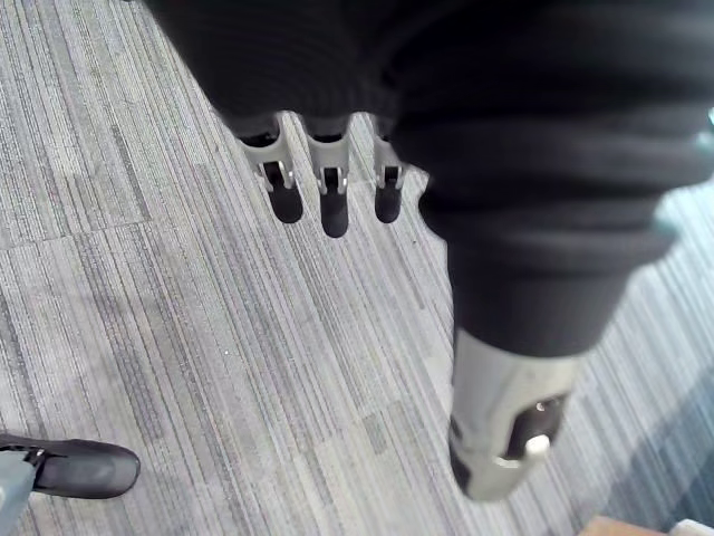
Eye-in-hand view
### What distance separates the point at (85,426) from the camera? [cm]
43.3 cm or so.

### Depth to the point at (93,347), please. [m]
It's about 0.459 m away.

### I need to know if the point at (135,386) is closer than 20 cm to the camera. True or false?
False

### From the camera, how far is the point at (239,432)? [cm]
Its depth is about 53.8 cm.

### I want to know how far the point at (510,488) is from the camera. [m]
Roughly 0.077 m.

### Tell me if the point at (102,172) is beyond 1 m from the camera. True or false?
False

